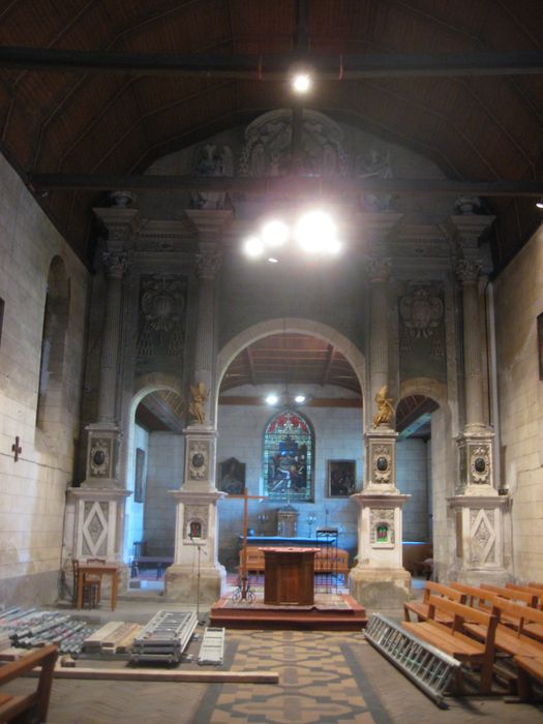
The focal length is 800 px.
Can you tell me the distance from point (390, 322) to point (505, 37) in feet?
19.8

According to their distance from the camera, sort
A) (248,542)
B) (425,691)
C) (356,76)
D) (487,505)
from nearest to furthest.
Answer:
(425,691) → (356,76) → (487,505) → (248,542)

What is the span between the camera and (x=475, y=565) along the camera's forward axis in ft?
48.6

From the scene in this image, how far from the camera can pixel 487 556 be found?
1490cm

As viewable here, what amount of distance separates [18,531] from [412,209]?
1018cm

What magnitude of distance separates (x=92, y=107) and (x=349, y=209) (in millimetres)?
5366

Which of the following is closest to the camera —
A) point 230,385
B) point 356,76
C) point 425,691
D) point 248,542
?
point 425,691

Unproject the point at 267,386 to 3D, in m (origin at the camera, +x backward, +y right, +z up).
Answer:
(-26.30, -0.14, -0.80)

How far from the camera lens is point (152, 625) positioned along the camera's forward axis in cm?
988

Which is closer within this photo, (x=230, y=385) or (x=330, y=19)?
(x=330, y=19)

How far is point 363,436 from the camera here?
15.8 meters

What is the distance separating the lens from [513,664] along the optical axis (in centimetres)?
859

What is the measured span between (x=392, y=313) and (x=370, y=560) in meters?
5.02

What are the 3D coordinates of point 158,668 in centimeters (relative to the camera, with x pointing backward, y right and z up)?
(-855, -121, -328)

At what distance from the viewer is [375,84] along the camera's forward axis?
15625 millimetres

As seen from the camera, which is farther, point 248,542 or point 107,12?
point 248,542

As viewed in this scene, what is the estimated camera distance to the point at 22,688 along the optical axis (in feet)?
24.6

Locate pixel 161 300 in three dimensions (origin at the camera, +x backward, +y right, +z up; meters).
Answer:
(-16.73, -2.29, 1.29)

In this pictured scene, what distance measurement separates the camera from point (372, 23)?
46.2 feet

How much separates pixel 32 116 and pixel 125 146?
3.65 m

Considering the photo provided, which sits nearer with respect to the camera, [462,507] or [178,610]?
[178,610]

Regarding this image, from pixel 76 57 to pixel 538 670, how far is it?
7978 mm

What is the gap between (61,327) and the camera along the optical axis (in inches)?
601
